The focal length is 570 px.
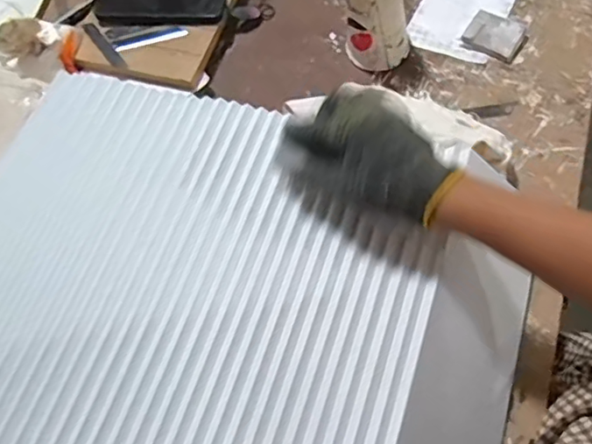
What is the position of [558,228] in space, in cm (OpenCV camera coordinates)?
(19.8, 0.5, 41.2)

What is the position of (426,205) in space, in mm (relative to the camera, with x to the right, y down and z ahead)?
(105, -13, 448)

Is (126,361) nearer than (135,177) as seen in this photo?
Yes

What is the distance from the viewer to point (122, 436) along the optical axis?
1.718 ft

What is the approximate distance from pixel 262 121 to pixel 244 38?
0.792 feet

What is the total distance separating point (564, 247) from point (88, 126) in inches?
19.55

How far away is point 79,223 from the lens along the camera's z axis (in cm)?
60.6

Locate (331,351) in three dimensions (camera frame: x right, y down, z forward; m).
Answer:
(0.032, 0.114, 0.502)

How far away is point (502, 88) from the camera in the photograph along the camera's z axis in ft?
2.249

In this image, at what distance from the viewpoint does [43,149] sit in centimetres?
63.9

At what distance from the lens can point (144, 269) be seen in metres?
0.580

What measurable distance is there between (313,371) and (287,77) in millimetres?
409

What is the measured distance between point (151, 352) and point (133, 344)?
1.9 centimetres

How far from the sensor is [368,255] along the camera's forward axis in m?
0.511

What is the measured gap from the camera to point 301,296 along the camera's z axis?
1.741 ft

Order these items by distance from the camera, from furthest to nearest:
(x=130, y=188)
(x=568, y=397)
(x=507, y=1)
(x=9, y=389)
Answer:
(x=507, y=1), (x=130, y=188), (x=9, y=389), (x=568, y=397)

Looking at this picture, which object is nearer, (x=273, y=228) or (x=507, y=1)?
(x=273, y=228)

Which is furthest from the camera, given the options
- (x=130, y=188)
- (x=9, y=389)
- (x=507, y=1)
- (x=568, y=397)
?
(x=507, y=1)

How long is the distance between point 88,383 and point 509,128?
52.2cm

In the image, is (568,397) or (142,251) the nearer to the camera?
(568,397)

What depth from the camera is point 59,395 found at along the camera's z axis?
54.1 cm

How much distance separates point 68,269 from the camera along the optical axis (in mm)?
589

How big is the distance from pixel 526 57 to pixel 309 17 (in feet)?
0.982
